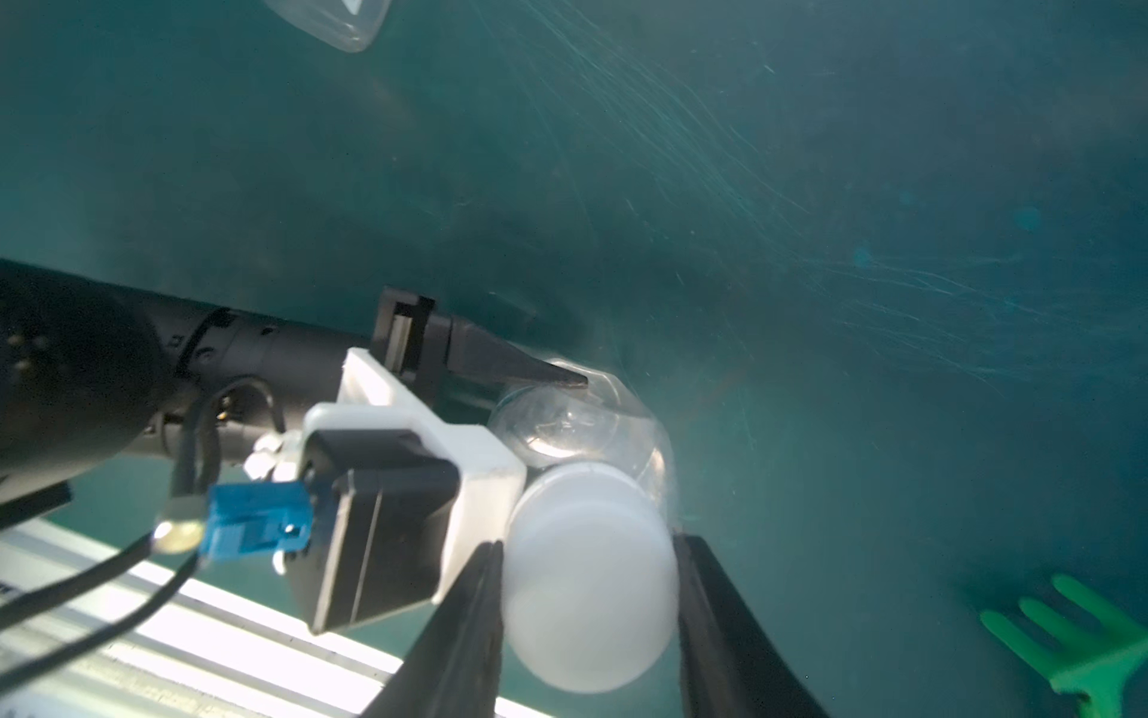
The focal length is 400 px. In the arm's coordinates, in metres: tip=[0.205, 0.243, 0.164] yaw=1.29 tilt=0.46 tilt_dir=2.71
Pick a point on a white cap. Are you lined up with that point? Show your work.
White cap: at (587, 578)
Spot straight below the gripper: (577, 566)
Offset right in the picture ≈ 0.001 m
Offset up in the picture ≈ 0.003 m
Picture right, in the arm's axes = (cos(yaw), sin(yaw)) = (cos(1.29), sin(1.29)) = (0.277, 0.961)
Picture up, in the arm's axes = (-sin(yaw), cos(yaw)) = (-0.961, 0.277)
Move = offset right * picture right + offset up * picture up = 0.001 * (0.277, 0.961) + 0.003 * (-0.961, 0.277) = (-0.003, 0.002) m
Target = tip + move = (0.205, 0.243) + (-0.003, 0.002) = (0.202, 0.245) m
Length of the move = sqrt((-0.003)^2 + 0.002^2) = 0.004 m
Lined up (within 0.02 m)? 0.004 < 0.02, so yes
